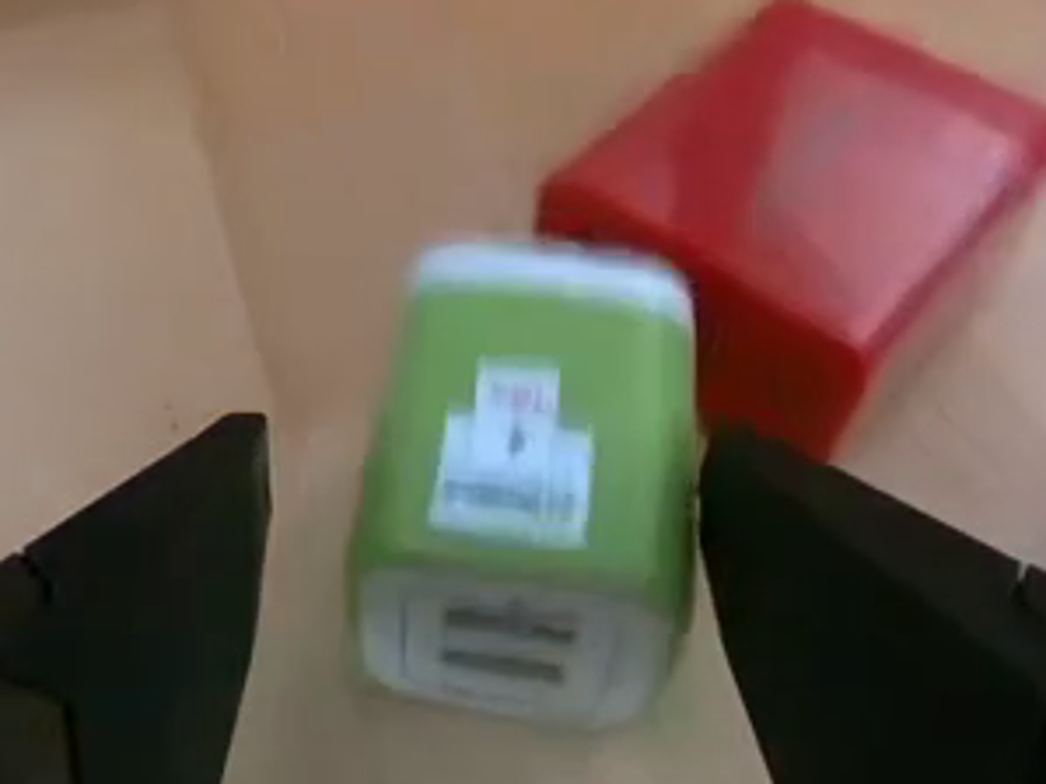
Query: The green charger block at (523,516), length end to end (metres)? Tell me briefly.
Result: The real-world length of the green charger block at (523,516) comes to approximately 0.048 meters.
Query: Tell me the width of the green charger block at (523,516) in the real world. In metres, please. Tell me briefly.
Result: Measured across, the green charger block at (523,516) comes to 0.030 meters.
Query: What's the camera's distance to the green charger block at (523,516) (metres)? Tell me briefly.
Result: From the viewpoint of this photo, the green charger block at (523,516) is 0.102 meters away.
